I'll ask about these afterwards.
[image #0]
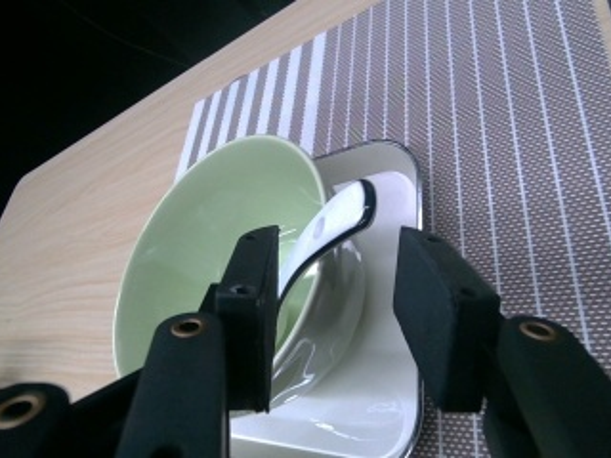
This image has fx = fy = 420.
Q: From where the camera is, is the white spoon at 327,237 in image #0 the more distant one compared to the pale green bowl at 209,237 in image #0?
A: No
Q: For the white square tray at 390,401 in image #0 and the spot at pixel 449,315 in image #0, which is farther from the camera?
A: The white square tray at 390,401 in image #0
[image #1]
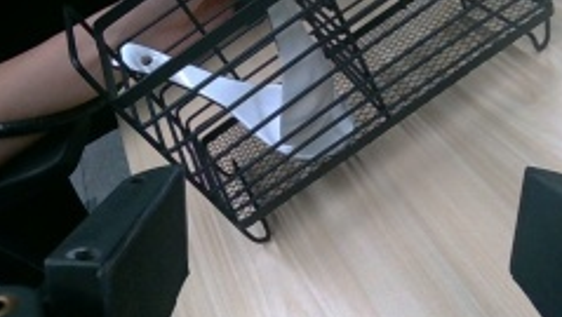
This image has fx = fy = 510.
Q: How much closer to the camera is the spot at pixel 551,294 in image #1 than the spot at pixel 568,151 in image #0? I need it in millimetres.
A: 83 millimetres
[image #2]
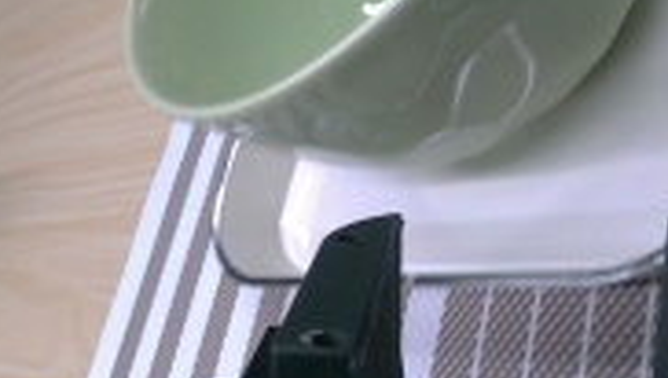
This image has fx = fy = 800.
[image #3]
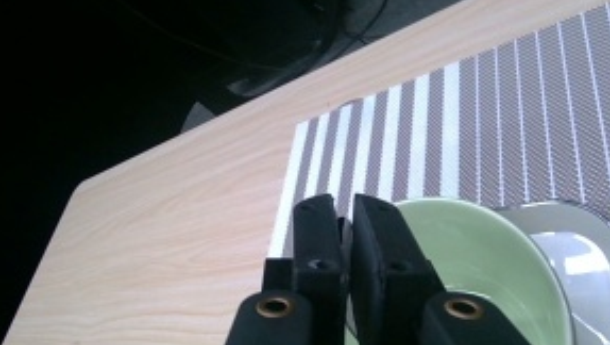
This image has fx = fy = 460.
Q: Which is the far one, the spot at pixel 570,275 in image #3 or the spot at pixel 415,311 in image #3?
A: The spot at pixel 570,275 in image #3
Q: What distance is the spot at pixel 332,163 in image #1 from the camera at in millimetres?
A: 265 millimetres
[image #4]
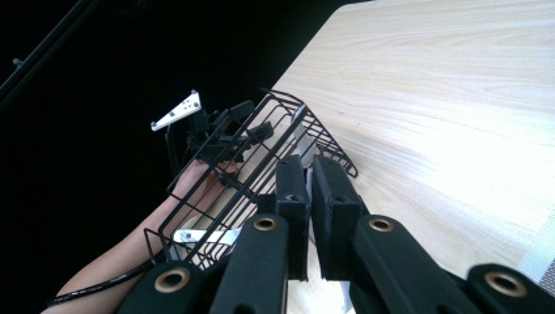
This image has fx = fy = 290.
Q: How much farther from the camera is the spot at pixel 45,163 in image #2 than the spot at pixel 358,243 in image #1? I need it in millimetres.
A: 124 millimetres
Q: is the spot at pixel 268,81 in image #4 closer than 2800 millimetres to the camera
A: Yes
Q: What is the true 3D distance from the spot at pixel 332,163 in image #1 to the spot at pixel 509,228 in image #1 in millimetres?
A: 90 millimetres
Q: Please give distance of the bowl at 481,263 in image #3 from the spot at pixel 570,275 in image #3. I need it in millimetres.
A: 43 millimetres
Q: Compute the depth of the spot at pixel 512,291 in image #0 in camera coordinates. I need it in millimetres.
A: 161 millimetres
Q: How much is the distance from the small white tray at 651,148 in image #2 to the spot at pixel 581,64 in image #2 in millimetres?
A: 22 millimetres
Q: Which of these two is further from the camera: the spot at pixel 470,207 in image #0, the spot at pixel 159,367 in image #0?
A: The spot at pixel 470,207 in image #0
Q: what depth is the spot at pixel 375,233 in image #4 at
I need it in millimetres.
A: 65 millimetres
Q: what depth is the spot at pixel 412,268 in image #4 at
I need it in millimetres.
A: 53 millimetres
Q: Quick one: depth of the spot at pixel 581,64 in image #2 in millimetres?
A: 147 millimetres
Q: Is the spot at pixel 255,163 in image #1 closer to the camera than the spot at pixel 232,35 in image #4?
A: Yes
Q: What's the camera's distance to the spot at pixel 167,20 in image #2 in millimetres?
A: 193 millimetres
